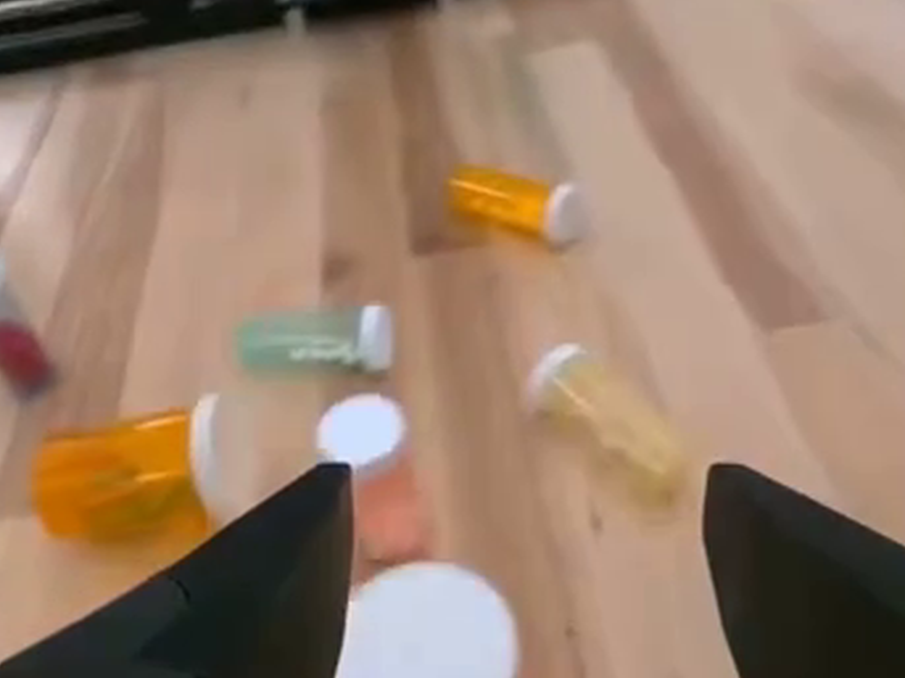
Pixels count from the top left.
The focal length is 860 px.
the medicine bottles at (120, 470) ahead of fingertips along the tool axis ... 0.168 meters
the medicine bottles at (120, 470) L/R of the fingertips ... left
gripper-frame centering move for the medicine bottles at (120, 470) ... 0.122 meters left, then 0.091 meters down
